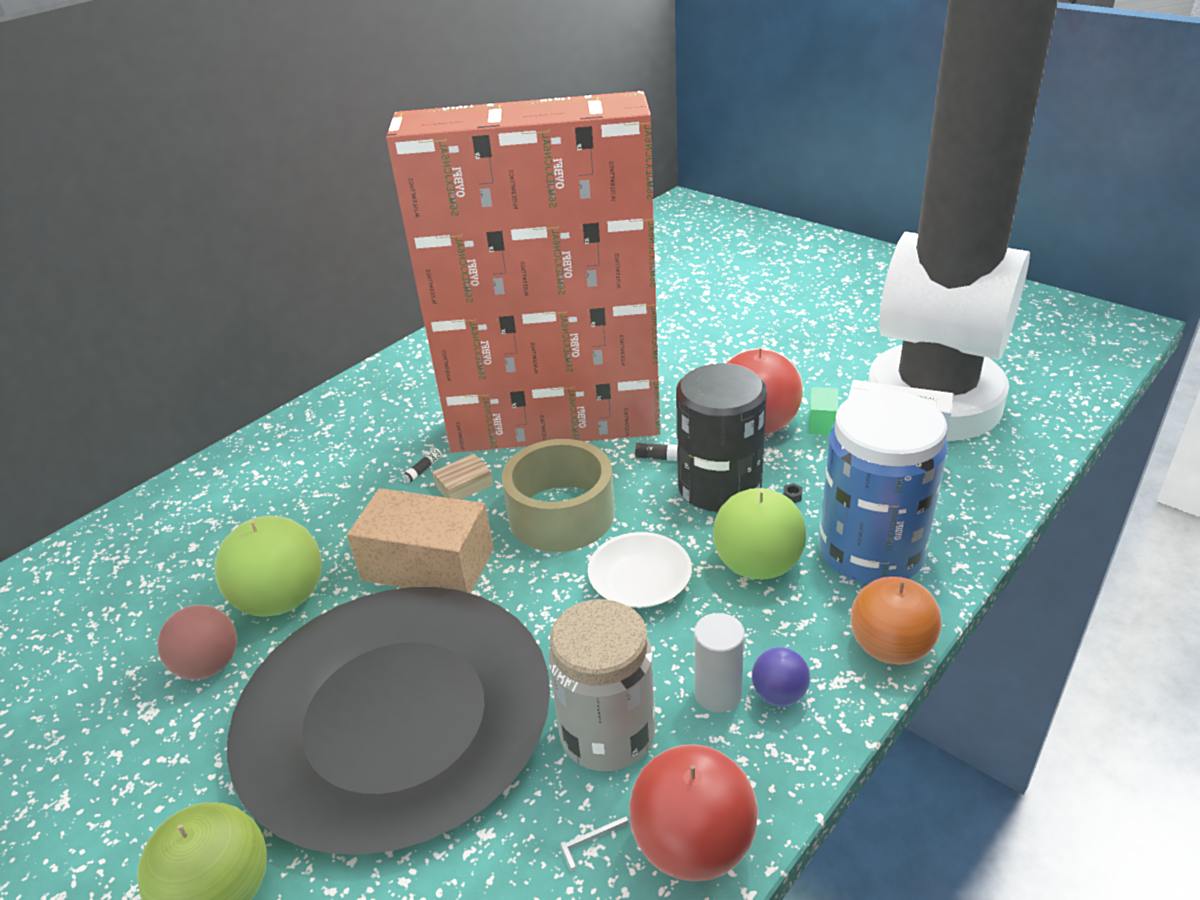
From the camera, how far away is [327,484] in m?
0.89

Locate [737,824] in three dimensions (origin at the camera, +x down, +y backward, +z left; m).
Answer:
(0.210, -0.533, -0.077)

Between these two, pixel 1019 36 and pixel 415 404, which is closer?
pixel 1019 36

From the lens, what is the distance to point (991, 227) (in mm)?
766

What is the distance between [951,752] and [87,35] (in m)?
1.56

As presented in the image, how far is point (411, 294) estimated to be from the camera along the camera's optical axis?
1.07 metres

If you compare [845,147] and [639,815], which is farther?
[845,147]

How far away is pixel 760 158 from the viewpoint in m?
1.26

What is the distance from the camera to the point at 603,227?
0.78 m

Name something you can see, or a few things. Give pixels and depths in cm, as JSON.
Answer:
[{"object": "cylinder", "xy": [718, 662], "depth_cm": 62.5}, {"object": "block", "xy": [823, 410], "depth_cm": 88.0}]

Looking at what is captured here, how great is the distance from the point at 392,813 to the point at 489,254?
1.427ft

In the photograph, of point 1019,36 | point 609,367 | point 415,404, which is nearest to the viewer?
point 1019,36

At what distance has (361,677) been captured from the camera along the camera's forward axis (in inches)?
27.48

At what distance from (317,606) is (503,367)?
26.1cm

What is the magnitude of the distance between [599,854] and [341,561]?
0.34 meters

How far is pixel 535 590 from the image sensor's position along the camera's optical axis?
2.499 feet

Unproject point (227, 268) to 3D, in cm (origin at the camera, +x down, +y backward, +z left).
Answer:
(-17.0, -89.0, 34.8)

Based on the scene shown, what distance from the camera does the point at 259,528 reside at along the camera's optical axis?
73.1 centimetres
